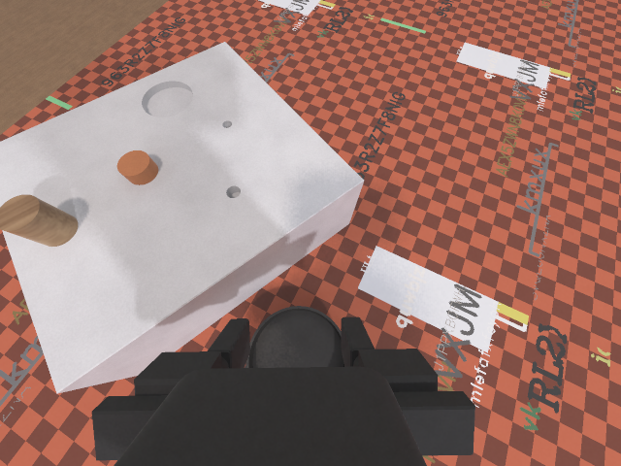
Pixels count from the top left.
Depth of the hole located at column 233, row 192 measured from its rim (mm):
6 millimetres
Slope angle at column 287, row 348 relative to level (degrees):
0°
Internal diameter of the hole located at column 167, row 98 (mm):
30 millimetres
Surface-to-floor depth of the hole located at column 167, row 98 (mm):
4 millimetres
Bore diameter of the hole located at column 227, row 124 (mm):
5 millimetres
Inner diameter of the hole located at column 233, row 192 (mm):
7 millimetres
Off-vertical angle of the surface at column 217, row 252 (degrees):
90°
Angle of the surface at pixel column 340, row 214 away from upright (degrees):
0°
